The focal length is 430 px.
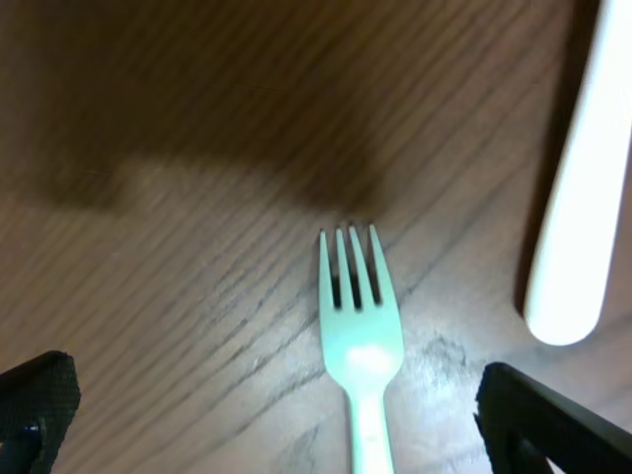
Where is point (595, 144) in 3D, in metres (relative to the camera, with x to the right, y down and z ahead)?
(0.080, -0.027, 0.130)

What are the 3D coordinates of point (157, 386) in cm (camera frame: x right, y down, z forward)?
(-5.7, 5.4, 14.9)

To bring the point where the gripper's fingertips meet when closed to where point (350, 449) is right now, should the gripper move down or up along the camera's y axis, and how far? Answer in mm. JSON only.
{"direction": "down", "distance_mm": 44}

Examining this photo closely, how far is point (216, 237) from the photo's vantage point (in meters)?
0.135

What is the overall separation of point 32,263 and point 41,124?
0.047 m

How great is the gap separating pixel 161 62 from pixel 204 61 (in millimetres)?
13

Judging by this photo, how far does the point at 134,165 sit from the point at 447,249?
0.333ft

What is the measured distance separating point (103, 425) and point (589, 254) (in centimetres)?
17.6

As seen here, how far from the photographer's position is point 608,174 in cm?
13.2

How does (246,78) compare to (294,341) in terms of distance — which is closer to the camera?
(246,78)

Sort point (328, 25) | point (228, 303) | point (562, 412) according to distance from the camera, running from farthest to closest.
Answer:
point (228, 303) > point (328, 25) > point (562, 412)

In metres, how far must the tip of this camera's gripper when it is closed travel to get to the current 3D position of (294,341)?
0.052

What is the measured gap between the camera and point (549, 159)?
13.4 cm

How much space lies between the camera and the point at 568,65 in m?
0.127

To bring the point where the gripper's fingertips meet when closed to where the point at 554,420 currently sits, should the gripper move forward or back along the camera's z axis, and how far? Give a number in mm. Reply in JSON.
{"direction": "back", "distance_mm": 19}

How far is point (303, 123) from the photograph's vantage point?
12.7 centimetres

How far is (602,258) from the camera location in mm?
138

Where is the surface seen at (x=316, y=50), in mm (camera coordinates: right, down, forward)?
(0, -53, 122)

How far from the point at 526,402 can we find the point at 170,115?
114 mm

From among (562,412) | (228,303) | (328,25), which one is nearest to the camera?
(562,412)

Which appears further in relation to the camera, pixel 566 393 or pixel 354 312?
pixel 566 393

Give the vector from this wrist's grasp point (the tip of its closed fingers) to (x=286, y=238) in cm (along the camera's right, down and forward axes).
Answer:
(0.0, -3.4, 4.2)

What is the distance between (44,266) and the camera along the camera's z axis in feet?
0.443

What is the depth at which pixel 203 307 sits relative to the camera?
14.2cm

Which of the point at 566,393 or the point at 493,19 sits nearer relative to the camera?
the point at 493,19

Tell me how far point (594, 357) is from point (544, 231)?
0.051m

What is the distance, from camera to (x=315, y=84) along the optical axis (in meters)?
0.124
